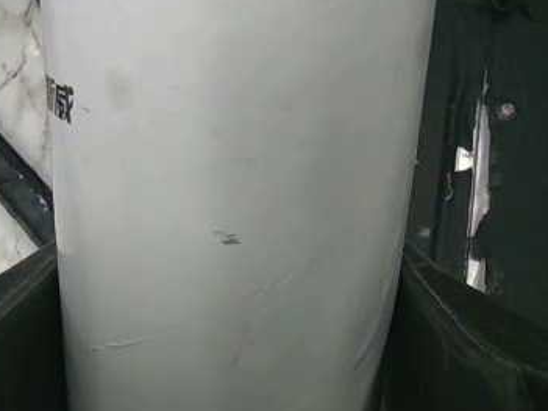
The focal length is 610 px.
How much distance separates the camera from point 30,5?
0.385 metres

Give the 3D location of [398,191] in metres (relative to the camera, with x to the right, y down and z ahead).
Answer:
(0.019, -0.002, 0.095)

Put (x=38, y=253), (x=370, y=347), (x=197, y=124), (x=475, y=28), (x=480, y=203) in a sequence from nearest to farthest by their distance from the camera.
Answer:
(x=197, y=124)
(x=370, y=347)
(x=38, y=253)
(x=480, y=203)
(x=475, y=28)

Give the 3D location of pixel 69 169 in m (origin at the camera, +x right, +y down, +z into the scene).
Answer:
(-0.031, -0.005, 0.091)

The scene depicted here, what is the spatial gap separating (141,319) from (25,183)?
264 mm

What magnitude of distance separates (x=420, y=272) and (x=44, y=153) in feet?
0.966

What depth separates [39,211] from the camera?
0.320 metres

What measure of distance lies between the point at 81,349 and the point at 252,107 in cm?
5.1

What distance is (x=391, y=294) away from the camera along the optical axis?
106 mm

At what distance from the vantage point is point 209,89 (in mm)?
75

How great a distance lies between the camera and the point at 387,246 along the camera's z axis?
98 mm

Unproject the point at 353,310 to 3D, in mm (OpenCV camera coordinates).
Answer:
(12, 16, 95)

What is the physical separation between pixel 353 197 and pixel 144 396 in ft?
0.141

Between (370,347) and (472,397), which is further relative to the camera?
(370,347)

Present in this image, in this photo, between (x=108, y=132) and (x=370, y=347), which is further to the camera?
(x=370, y=347)

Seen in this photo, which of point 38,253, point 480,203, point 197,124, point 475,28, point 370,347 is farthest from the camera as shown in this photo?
point 475,28

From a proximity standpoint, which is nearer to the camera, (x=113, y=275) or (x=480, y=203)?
(x=113, y=275)

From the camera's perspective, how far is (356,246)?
9.0 centimetres

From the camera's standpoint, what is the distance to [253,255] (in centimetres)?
8.3

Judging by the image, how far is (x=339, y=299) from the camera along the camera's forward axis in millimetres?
92

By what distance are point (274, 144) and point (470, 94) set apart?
1.084 ft

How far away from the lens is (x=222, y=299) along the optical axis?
0.280 ft

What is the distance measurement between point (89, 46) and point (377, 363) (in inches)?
2.76
